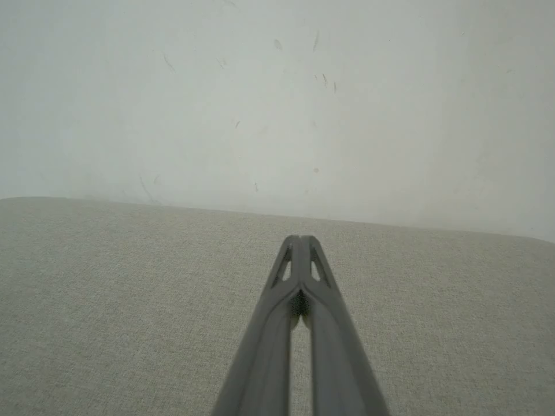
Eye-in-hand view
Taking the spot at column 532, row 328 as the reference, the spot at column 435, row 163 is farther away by 29 cm.
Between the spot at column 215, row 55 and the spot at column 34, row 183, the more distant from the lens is the spot at column 34, row 183.
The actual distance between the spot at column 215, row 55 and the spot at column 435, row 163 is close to 45 cm.
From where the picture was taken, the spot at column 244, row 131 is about 58 cm away.
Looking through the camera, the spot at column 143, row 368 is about 22 cm away.
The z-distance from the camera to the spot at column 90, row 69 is 59 cm.
